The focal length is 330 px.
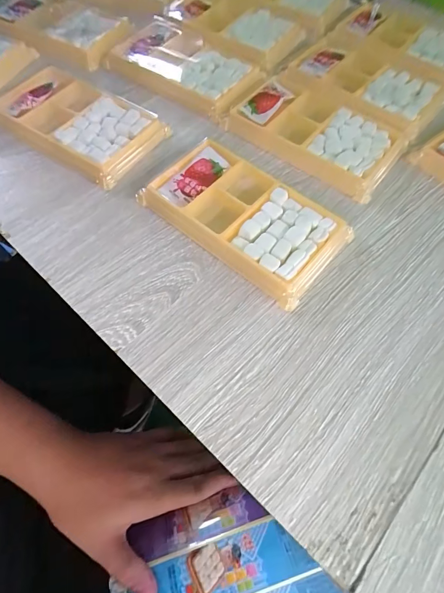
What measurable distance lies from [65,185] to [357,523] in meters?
0.283

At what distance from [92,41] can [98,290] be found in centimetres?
25.6

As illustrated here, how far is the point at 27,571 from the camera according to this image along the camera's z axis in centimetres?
26.3

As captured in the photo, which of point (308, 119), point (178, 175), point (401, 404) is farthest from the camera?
point (308, 119)

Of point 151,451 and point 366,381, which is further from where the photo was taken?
point 151,451

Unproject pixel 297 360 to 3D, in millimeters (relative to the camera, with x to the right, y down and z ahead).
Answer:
(44, 38, 196)

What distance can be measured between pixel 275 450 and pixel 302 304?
3.47 inches

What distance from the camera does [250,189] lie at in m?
0.247

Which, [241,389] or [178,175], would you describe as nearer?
[241,389]

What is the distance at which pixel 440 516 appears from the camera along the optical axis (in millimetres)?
161

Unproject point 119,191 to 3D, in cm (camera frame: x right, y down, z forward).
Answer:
(-7.7, -7.9, 25.1)

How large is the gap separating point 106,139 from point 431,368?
0.277m

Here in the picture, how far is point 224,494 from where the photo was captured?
28.4 centimetres

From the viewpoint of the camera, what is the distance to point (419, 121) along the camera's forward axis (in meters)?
0.277

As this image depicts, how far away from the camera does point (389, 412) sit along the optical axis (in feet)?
0.603

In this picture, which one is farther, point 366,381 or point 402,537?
point 366,381

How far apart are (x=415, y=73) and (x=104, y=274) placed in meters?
0.325

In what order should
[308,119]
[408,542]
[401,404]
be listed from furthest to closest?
1. [308,119]
2. [401,404]
3. [408,542]

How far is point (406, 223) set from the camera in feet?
0.796

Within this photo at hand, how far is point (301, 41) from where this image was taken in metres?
0.334

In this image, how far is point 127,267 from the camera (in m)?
0.225

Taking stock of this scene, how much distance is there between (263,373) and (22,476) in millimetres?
216

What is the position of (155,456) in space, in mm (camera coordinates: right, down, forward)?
(-59, 143, 297)
